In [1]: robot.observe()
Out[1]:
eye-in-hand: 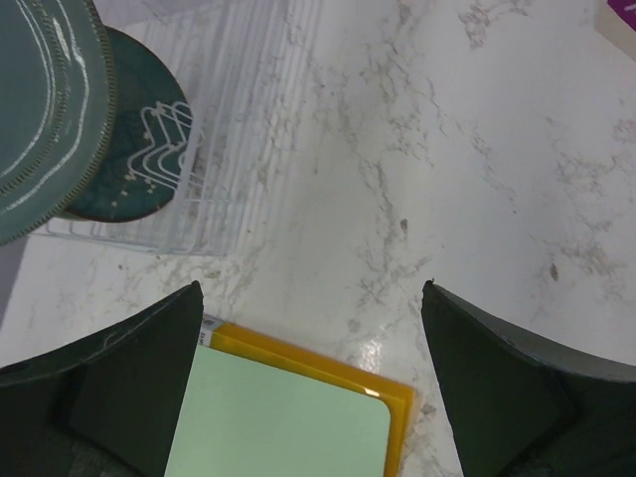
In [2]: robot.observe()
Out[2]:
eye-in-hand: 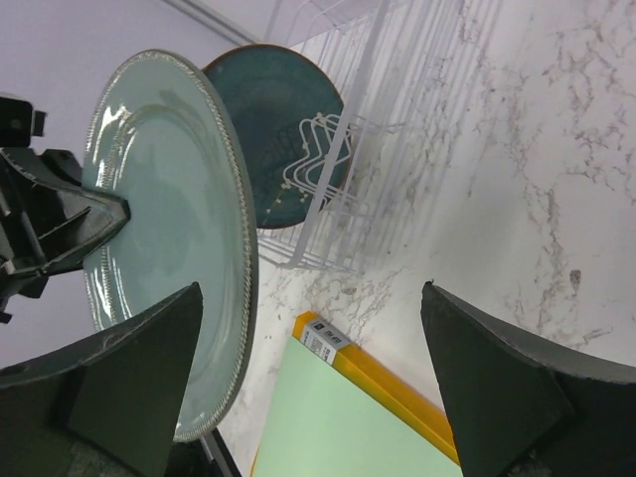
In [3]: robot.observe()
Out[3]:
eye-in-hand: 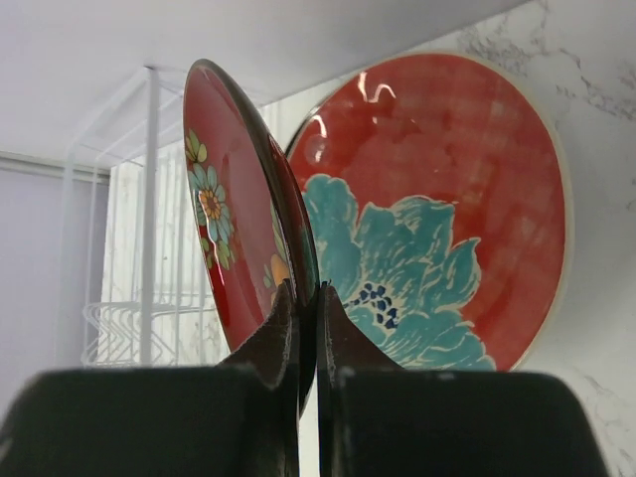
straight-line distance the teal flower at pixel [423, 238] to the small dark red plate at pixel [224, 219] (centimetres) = 11.5
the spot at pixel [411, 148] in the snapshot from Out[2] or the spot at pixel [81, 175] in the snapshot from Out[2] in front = spot at pixel [81, 175] in the snapshot from Out[2]
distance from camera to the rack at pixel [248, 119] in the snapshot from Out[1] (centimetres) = 49.8
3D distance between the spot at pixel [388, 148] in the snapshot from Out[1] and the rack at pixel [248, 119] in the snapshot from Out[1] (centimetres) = 20.0
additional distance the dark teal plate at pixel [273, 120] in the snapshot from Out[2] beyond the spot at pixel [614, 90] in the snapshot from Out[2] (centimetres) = 19.2
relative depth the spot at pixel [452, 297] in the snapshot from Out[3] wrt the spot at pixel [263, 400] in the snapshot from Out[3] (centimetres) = 16.8
